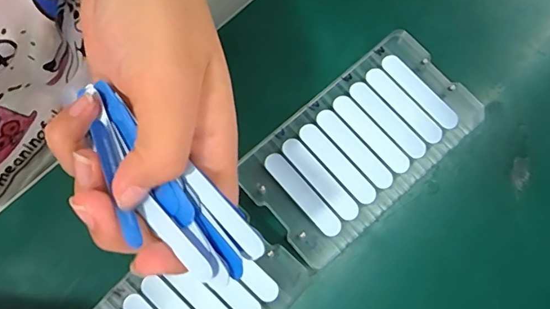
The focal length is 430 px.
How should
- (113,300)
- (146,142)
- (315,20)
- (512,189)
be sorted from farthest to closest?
(315,20)
(512,189)
(113,300)
(146,142)

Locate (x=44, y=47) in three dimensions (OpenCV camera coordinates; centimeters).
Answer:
(-10.1, -4.7, 19.0)

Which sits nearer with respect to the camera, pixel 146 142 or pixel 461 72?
pixel 146 142

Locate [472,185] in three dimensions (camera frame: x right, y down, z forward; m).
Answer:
(0.105, 0.016, 0.230)

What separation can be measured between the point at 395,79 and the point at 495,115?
0.060 meters

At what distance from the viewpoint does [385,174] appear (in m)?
0.218

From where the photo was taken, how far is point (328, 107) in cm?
22.7

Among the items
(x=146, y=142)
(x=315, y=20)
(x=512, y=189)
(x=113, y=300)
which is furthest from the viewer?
(x=315, y=20)

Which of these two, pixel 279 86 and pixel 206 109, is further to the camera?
pixel 279 86

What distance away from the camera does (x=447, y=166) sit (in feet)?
0.759

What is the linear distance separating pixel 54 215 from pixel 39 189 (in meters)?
0.017

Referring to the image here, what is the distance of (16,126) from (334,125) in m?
0.158

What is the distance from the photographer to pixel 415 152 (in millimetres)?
221

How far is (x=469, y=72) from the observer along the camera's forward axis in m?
0.234

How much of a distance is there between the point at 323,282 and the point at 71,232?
133 millimetres

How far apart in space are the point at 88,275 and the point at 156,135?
0.380 feet

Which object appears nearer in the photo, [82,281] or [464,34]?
[82,281]

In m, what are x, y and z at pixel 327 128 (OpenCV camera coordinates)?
(0.027, -0.013, 0.225)

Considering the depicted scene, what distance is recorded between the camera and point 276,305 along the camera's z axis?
0.205m

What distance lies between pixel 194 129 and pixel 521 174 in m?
0.178

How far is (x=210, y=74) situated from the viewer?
0.505 feet

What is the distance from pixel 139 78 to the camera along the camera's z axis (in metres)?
0.141

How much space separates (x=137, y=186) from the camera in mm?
150
